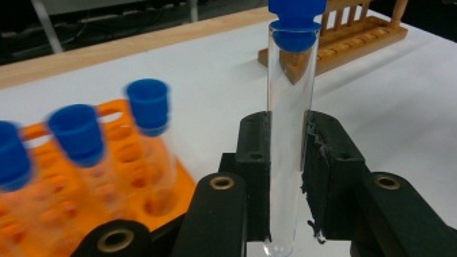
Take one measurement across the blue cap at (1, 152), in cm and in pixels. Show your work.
Actual span: about 2.2 cm
Edges: (1, 122), (1, 190)
Span in the image = 190 - 122 = 68 px
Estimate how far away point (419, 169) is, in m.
0.248
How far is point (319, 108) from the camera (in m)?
0.306
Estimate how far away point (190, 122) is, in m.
0.278
